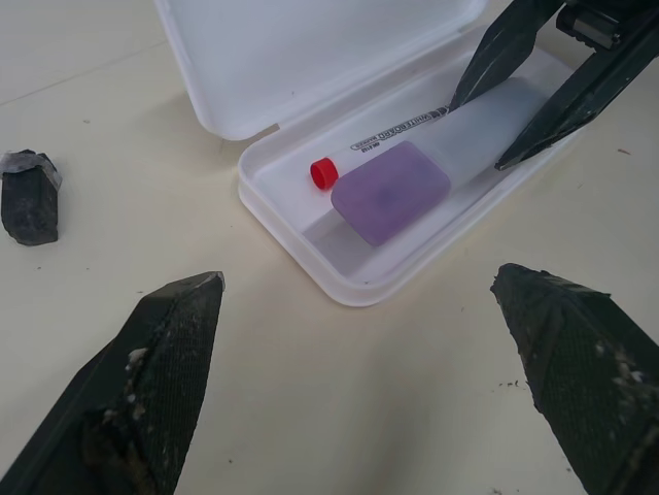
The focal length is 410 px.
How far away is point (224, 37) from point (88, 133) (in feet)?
0.308

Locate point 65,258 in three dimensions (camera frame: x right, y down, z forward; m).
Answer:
(-0.110, 0.004, 0.168)

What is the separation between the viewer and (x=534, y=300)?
0.086 m

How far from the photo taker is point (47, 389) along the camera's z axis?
138mm

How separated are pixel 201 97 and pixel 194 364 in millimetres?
126

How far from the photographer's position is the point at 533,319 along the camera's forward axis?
85 millimetres

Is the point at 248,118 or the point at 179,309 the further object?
the point at 248,118

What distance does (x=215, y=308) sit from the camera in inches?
3.80

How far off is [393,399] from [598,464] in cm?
8.3

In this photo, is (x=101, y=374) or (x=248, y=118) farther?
(x=248, y=118)

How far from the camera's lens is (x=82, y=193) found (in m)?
0.184

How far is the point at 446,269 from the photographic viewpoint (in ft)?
0.571

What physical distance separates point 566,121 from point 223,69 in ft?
0.471

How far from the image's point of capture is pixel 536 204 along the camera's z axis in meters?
0.197

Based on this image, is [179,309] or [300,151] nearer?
[179,309]

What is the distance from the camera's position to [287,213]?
184 mm

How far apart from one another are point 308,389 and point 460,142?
12.0 centimetres

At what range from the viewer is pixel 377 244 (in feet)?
0.539

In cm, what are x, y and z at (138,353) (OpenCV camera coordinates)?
(-3.0, 1.6, 6.3)

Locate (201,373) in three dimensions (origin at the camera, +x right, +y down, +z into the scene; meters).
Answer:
(-0.027, 0.026, 0.085)

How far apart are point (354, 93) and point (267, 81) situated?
51 millimetres
